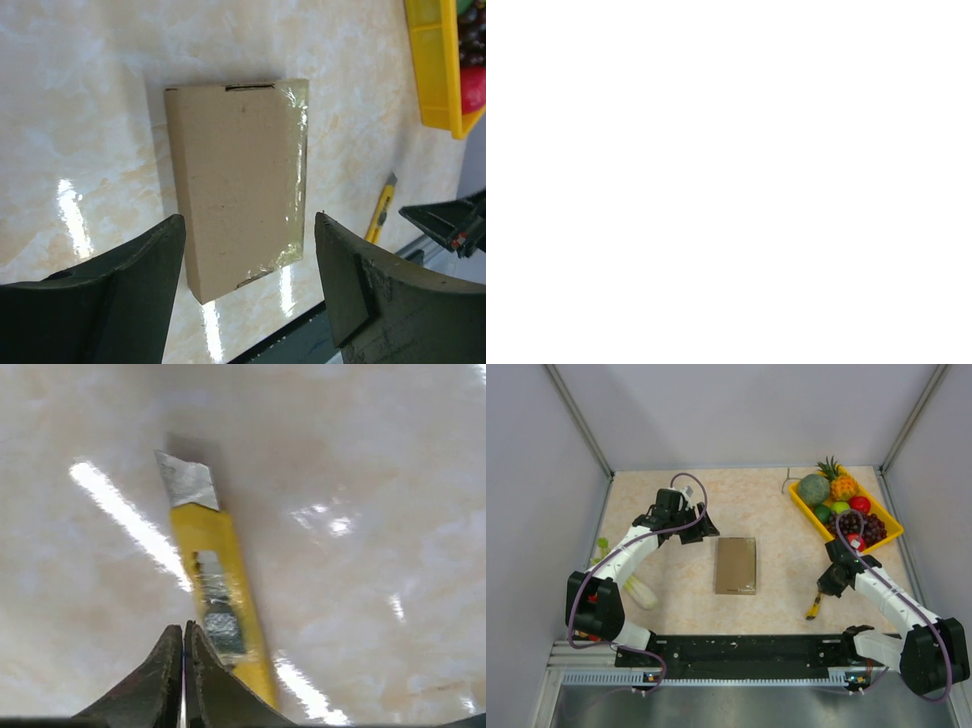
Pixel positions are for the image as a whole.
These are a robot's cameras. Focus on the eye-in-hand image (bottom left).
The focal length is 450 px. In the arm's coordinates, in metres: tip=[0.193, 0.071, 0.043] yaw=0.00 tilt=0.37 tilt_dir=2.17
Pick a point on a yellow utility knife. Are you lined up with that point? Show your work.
Yellow utility knife: pixel (213, 579)
Where the gripper would land: (201, 585)
Error right in the picture ≈ 0.005 m
Error up in the picture ≈ 0.003 m
Picture right, in the arm's axes = (cos(yaw), sin(yaw)) = (cos(0.00), sin(0.00)) = (1.000, 0.000)
Picture up, in the arm's axes = (-sin(yaw), cos(yaw)) = (0.000, 1.000)
Move = error right × picture right + error up × picture up = 0.005 × (1.000, 0.000) + 0.003 × (0.000, 1.000) = (0.005, 0.003) m
Target = tip + move = (0.193, 0.071) + (0.005, 0.003) = (0.198, 0.074) m
Distance to move = √(0.005² + 0.003²) = 0.006 m
Lined up (within 0.02 m)? 0.006 < 0.02, so yes
